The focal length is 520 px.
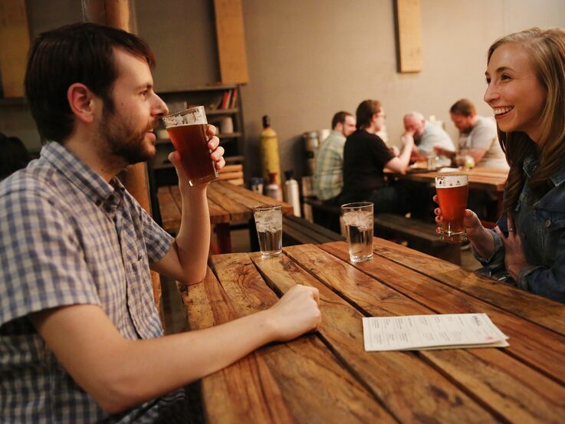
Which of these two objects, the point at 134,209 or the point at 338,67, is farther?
the point at 338,67

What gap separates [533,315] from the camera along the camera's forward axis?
110 centimetres

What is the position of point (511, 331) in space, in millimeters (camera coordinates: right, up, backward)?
(460, -240, -1025)

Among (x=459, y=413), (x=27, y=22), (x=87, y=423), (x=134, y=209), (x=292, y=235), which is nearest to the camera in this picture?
(x=459, y=413)

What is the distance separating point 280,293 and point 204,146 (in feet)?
1.62

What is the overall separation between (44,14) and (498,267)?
681cm

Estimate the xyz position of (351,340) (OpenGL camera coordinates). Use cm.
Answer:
(14, -26, -105)

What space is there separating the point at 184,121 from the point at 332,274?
2.05 ft

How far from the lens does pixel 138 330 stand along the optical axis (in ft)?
4.06

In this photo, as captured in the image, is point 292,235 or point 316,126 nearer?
point 292,235

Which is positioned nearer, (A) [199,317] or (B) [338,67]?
(A) [199,317]

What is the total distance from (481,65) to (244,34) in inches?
149

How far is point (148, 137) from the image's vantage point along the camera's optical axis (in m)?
1.25

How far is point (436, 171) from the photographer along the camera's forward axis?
4891 millimetres

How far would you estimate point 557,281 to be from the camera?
4.49 ft

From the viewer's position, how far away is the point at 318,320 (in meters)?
1.12

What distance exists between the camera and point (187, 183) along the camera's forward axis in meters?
1.60

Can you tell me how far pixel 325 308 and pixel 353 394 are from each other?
0.42 meters

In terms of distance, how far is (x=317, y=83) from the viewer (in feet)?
24.8

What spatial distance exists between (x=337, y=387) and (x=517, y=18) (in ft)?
29.1

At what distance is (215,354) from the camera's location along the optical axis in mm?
972

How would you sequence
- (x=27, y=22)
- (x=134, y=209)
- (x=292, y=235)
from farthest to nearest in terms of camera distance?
(x=27, y=22), (x=292, y=235), (x=134, y=209)

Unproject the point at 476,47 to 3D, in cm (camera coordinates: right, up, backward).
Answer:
(306, 260, -808)
